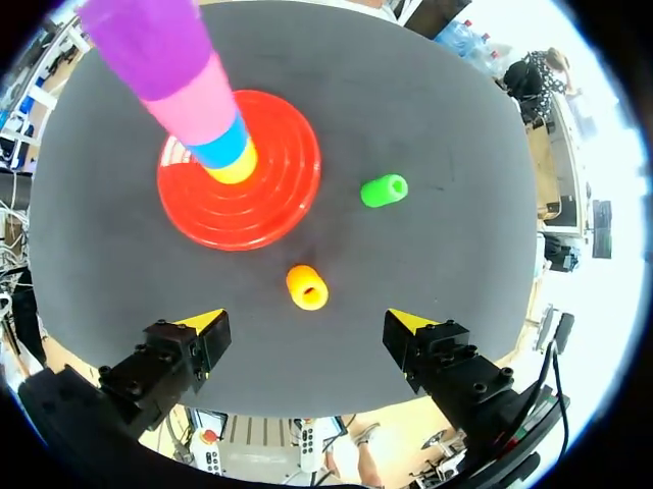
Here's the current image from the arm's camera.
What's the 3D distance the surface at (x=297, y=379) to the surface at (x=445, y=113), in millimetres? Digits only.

432

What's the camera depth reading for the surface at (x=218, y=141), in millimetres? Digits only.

103

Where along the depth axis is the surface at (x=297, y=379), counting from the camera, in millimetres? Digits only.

228

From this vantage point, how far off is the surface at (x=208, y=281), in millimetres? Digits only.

207

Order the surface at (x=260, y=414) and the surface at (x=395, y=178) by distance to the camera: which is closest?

surface at (x=395, y=178)

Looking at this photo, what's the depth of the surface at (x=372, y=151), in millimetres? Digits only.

229

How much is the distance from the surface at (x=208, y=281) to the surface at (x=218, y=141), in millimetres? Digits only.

157

